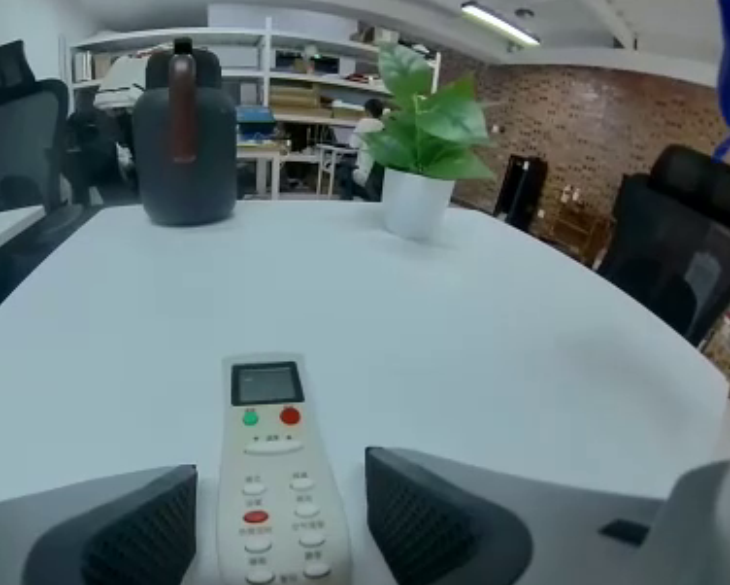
For point (342, 451) and the white remote control, which is farther from the camera?
Point (342, 451)
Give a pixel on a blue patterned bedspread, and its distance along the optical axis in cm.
Blue patterned bedspread not found
